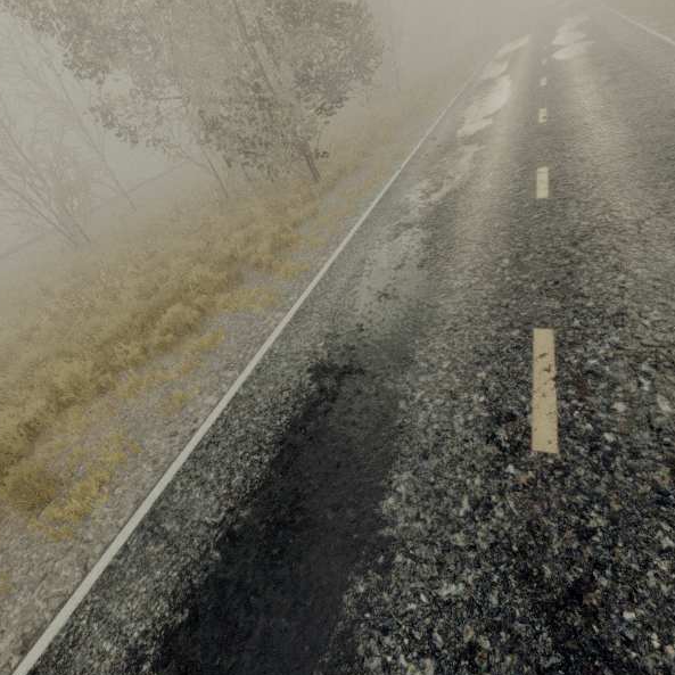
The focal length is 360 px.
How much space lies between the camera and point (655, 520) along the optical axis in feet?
7.44

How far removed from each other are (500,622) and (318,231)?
8444 millimetres

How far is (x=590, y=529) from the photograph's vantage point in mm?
2324

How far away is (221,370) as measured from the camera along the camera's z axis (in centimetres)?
566

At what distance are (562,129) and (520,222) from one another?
4.76 metres

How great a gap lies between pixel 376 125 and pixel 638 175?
14415 millimetres

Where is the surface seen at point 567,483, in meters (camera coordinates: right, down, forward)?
(1.60, 1.02, 2.58)

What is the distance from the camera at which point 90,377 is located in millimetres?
5929

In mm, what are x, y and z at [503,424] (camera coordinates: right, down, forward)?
(1394, 730, 3097)

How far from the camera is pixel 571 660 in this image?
6.21ft

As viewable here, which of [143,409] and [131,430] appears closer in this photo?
[131,430]

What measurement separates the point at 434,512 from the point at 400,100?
26057 millimetres

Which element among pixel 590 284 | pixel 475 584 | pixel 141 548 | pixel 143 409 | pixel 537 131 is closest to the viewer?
pixel 475 584

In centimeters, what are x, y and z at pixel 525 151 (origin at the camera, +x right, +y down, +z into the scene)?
(412, -408, 822)

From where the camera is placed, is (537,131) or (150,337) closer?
(150,337)

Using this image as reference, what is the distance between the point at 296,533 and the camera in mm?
2917

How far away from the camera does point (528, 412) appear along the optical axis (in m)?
3.11

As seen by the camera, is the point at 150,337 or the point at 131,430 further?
the point at 150,337

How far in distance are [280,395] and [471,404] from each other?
2.19m

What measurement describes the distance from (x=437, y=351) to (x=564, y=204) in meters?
3.68

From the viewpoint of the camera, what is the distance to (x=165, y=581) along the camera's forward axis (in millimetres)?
2977

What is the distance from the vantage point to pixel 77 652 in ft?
9.05

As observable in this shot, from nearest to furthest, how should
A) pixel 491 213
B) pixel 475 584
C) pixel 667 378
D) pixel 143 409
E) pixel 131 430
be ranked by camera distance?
pixel 475 584 < pixel 667 378 < pixel 131 430 < pixel 143 409 < pixel 491 213
